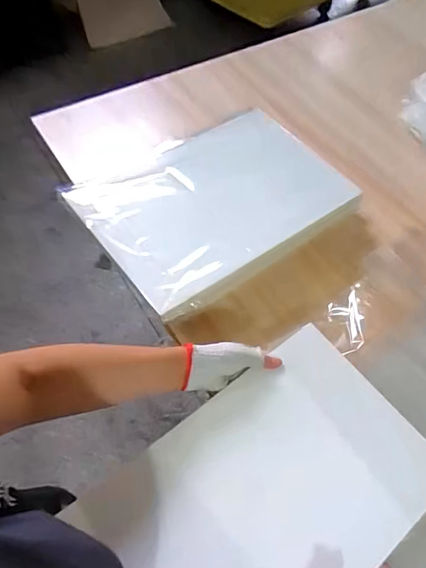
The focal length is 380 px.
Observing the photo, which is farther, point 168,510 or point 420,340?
point 420,340

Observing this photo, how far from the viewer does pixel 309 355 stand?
0.534 meters

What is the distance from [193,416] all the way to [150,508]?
12.8 centimetres

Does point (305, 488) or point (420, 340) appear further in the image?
point (420, 340)

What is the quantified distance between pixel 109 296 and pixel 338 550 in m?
1.544

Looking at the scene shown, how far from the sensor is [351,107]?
37.24 inches

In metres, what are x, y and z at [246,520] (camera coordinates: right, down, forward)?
(0.042, 0.309, 0.446)

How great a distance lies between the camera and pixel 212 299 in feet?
2.189

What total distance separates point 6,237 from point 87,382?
5.695 feet

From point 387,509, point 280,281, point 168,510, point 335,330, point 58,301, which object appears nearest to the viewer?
point 387,509

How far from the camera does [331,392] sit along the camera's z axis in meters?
0.504

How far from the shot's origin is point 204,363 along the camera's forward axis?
0.508 m

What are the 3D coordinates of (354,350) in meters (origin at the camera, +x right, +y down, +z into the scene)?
(0.228, 0.111, 0.574)

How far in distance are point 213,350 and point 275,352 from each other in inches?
3.79

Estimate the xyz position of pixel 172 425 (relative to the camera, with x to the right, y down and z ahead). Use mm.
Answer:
(-52, 197, 505)

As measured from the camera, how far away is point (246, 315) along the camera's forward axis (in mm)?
652

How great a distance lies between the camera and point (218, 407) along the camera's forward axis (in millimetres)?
516

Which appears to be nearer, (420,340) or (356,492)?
(356,492)

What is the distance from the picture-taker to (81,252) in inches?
75.88

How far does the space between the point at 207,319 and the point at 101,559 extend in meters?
0.409

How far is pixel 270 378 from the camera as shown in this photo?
20.77 inches

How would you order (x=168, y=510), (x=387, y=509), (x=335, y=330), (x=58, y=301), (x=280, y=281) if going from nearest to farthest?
(x=387, y=509), (x=168, y=510), (x=335, y=330), (x=280, y=281), (x=58, y=301)

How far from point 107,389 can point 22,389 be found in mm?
84
